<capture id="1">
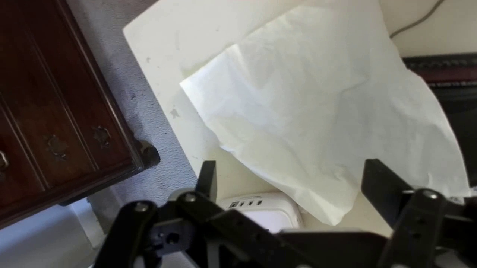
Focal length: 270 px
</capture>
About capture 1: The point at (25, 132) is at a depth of 69.4 centimetres.
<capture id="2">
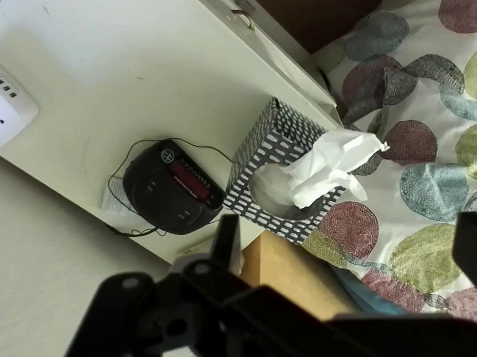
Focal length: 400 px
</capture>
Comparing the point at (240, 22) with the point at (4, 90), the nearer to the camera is the point at (4, 90).
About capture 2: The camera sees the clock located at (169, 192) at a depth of 56.5 centimetres.
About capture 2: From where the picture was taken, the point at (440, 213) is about 63.7 centimetres away.
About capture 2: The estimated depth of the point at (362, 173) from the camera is 71.0 centimetres.
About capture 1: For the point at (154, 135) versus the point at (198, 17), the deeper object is the point at (154, 135).
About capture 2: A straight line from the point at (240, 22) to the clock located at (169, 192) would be 28.4 centimetres long.
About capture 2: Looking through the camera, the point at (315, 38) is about 111.5 centimetres away.
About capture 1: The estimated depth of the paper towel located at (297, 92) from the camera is 27.3 centimetres.
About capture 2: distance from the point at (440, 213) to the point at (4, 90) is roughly 65.9 centimetres
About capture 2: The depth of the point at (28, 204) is 64.3 centimetres.
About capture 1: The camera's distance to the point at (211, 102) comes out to 30.1 centimetres.
